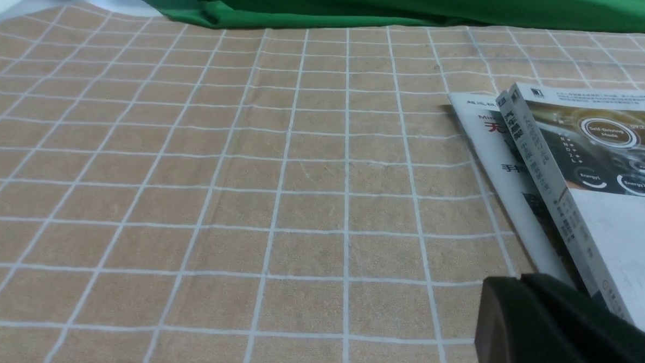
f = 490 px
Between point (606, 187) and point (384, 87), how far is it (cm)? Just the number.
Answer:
24.1
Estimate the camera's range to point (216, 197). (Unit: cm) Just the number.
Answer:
35.4
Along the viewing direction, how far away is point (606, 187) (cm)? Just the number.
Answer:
30.3
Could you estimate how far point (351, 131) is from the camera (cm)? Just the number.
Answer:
42.5
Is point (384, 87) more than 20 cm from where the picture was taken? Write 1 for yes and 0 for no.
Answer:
1
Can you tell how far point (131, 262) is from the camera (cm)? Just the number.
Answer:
30.4
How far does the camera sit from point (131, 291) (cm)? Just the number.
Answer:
28.6
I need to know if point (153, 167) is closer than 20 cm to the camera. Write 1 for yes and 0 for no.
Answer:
0
